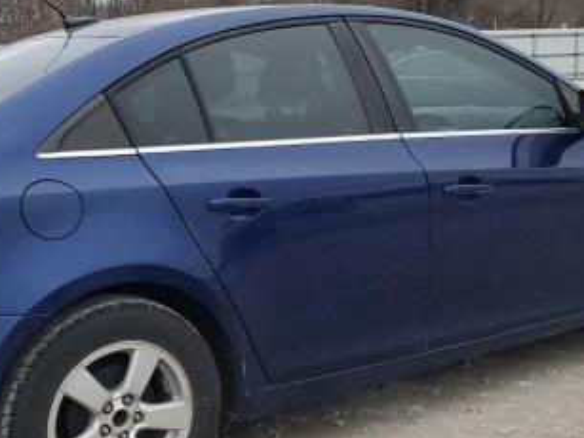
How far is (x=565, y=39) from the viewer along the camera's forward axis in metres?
32.2

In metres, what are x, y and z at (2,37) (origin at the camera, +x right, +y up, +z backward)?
(-12.84, 8.08, -41.92)

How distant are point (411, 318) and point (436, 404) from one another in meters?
0.58

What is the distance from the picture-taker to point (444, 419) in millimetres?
3710

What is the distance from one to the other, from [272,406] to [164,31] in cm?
129

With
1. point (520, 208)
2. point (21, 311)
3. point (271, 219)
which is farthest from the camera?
point (520, 208)

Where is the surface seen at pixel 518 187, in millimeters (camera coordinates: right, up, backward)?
(857, 118, -3736)

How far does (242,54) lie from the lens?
3247mm

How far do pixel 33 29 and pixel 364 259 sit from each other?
39.5 m

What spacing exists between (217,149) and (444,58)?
3.98 ft

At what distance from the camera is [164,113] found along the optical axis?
9.85 ft

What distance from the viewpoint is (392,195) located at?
3347mm

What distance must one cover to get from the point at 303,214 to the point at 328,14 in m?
0.83

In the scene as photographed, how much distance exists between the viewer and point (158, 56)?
9.99ft

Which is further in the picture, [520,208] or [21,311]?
[520,208]

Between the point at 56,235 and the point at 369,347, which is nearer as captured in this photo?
the point at 56,235

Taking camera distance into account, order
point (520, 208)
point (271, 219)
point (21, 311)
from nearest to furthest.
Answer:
point (21, 311) < point (271, 219) < point (520, 208)

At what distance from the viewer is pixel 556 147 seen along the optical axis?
3950mm

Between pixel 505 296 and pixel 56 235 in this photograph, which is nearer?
pixel 56 235

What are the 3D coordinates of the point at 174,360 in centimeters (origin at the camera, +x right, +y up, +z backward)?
(-36, -43, -287)

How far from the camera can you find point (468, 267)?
3598mm

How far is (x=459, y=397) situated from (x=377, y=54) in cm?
143

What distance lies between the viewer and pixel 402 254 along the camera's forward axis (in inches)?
133
